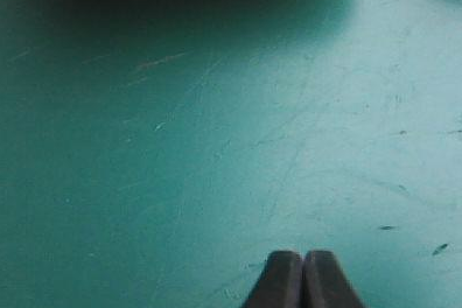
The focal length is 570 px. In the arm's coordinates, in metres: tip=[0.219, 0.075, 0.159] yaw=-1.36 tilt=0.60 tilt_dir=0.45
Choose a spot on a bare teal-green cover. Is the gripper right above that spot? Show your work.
Bare teal-green cover: pixel (448, 121)
Going straight down, the gripper lands at: (333, 284)
Offset right in the image ≈ 0.040 m
Offset up in the image ≈ 0.057 m
Image right, in the arm's axes = (cos(yaw), sin(yaw)) = (cos(-1.36), sin(-1.36)) = (0.209, -0.978)
Image up, in the arm's axes = (-sin(yaw), cos(yaw)) = (0.978, 0.209)
Move = offset right * image right + offset up * image up = 0.040 * (0.209, -0.978) + 0.057 * (0.978, 0.209) = (0.064, -0.027) m
New position = tip + move = (0.219, 0.075) + (0.064, -0.027) = (0.283, 0.048) m
Length of the move = sqrt(0.064^2 + (-0.027)^2) = 0.069 m
Lined up (within 0.02 m)? 0.069 >= 0.02, so no
